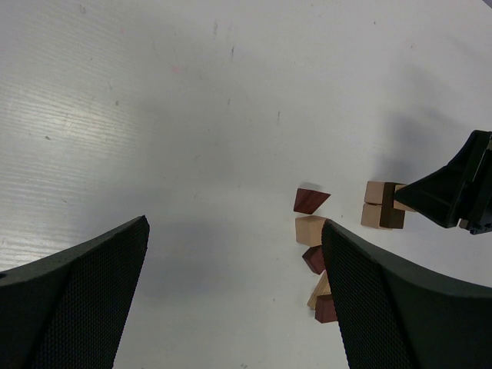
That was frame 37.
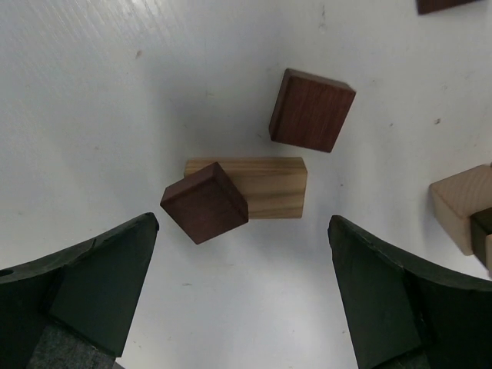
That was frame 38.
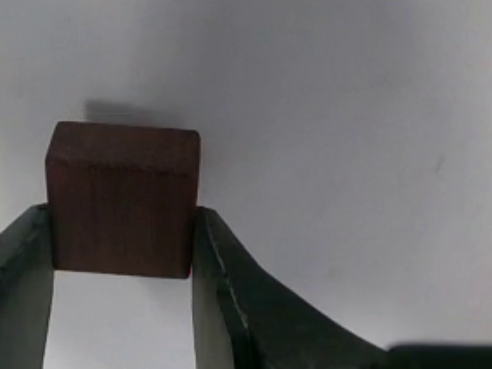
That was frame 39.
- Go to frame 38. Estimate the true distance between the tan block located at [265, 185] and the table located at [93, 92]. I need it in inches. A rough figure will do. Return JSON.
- {"value_in": 3}
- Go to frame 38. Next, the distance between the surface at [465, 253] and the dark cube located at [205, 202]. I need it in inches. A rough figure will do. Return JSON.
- {"value_in": 5}
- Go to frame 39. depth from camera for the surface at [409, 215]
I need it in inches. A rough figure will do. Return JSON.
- {"value_in": 6}
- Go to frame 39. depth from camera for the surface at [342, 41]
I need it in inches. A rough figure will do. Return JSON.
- {"value_in": 5}
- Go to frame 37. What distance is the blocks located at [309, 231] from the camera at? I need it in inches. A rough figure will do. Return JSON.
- {"value_in": 14}
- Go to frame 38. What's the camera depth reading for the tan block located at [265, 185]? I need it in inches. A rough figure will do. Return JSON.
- {"value_in": 6}
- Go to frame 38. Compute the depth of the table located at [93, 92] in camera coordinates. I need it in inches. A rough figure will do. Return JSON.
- {"value_in": 5}
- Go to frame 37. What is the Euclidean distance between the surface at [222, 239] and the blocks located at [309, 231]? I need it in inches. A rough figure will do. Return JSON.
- {"value_in": 4}
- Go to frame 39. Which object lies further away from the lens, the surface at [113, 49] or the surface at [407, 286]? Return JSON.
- {"value": "surface at [407, 286]"}
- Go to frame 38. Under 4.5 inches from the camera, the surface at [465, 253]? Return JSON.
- {"value": false}
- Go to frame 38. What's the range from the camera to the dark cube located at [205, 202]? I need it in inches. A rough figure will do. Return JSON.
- {"value_in": 5}
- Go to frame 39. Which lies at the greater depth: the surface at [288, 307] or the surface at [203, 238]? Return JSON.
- {"value": "surface at [203, 238]"}
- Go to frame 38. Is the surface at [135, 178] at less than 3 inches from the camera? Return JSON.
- {"value": false}
